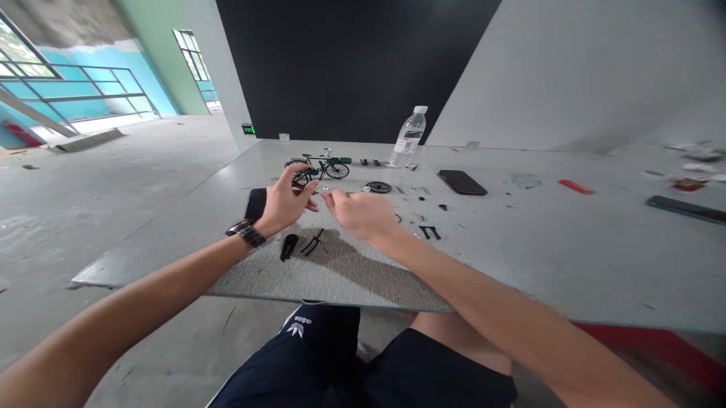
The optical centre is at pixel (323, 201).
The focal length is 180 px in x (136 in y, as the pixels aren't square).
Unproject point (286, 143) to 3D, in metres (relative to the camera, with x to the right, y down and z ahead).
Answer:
(-0.176, -0.364, 0.838)

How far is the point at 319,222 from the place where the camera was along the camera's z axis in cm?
36.5

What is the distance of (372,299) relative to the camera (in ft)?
0.784

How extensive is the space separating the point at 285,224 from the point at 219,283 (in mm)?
145

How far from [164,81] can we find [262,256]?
589.8 centimetres

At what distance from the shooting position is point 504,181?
1.787 ft

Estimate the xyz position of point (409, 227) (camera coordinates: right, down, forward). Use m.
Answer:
(0.173, 0.072, 0.356)

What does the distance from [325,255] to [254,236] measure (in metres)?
0.123

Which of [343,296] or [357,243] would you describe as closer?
[343,296]

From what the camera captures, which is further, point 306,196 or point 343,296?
point 306,196

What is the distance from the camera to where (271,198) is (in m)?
0.280

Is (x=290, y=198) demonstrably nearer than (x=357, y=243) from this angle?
Yes

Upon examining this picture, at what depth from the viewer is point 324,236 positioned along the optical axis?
334mm

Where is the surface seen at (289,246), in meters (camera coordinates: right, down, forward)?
(-0.060, 0.106, 0.312)

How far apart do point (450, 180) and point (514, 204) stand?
15.8 cm

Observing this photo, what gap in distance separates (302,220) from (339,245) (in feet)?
0.342

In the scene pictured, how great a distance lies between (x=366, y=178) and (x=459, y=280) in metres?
0.383

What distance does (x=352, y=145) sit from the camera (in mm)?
775

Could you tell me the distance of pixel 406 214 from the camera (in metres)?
0.391

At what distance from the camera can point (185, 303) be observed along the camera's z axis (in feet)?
0.733

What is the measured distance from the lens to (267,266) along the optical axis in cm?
27.9
